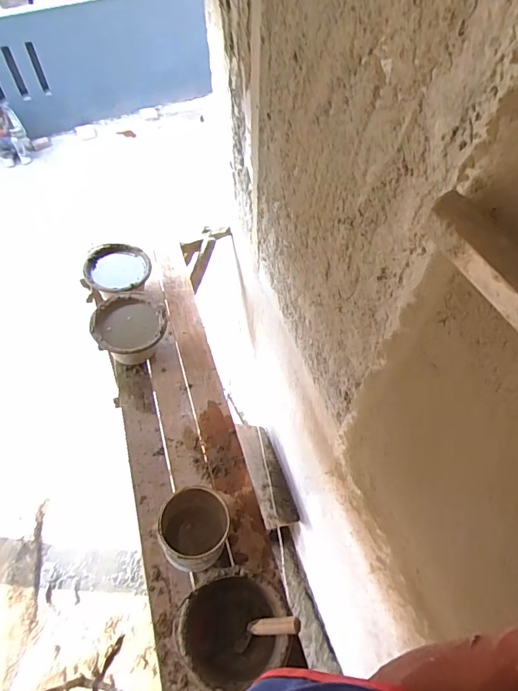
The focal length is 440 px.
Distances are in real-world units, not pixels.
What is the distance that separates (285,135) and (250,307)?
3.729 ft

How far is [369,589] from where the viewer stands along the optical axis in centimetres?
163.7

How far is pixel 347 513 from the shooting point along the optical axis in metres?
1.582

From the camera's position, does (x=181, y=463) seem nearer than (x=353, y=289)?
No

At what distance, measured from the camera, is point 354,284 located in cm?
104.0

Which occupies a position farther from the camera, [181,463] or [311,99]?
[181,463]

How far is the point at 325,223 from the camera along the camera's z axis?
3.646 feet

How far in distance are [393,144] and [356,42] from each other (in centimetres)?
19.9

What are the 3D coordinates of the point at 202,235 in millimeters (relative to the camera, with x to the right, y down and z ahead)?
(-266, -524, 2090)

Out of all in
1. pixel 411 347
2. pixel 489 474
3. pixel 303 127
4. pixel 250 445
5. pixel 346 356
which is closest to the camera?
pixel 489 474

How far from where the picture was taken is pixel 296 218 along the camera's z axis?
129.3 cm

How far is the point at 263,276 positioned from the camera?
1.785 meters

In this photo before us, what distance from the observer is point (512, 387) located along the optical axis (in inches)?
24.55

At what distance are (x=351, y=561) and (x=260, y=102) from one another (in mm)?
1625

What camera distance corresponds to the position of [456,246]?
1.746 ft

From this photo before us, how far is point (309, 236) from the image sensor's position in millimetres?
1230

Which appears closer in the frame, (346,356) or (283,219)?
(346,356)

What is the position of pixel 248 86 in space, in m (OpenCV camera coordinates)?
(-0.031, -0.799, 1.360)

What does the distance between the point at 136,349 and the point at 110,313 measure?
160 millimetres

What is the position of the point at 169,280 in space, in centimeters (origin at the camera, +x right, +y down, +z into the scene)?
(-37.5, -27.1, 184.6)

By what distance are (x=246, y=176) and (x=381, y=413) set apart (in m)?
1.052

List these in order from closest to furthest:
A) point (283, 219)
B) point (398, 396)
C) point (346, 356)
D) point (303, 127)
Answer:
point (398, 396) → point (303, 127) → point (346, 356) → point (283, 219)

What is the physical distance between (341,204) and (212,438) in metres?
0.832
